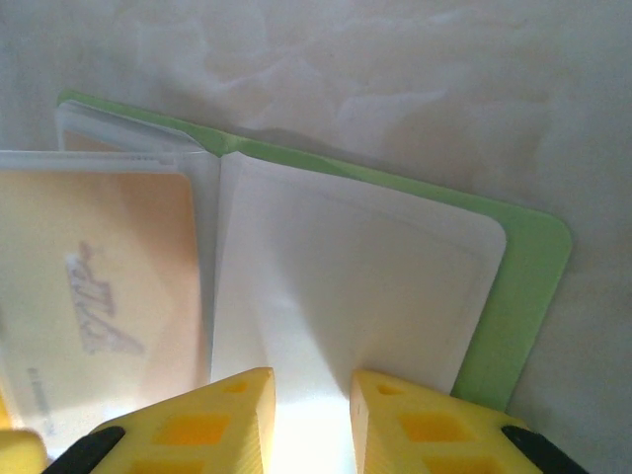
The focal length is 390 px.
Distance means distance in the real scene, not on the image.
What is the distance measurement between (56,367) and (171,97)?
7.7cm

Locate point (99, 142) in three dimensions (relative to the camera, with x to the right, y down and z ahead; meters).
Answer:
(-0.060, -0.027, 0.107)

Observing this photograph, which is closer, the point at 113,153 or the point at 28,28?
the point at 113,153

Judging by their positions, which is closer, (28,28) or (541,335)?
(541,335)

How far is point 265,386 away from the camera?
0.266 feet

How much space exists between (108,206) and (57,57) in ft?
0.263

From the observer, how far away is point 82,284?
0.307ft

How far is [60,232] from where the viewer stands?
8.8 cm

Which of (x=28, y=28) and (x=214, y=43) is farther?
(x=28, y=28)

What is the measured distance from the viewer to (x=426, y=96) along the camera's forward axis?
70mm

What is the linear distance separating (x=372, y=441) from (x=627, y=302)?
48 mm

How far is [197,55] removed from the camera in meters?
0.097

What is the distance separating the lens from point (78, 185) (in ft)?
0.284

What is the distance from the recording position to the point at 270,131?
0.090 m

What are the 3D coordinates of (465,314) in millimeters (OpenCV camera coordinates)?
(29, 14, 75)

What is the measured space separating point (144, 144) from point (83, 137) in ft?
0.091

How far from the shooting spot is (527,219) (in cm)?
6.5

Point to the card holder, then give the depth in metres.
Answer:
(513, 297), 0.070 metres
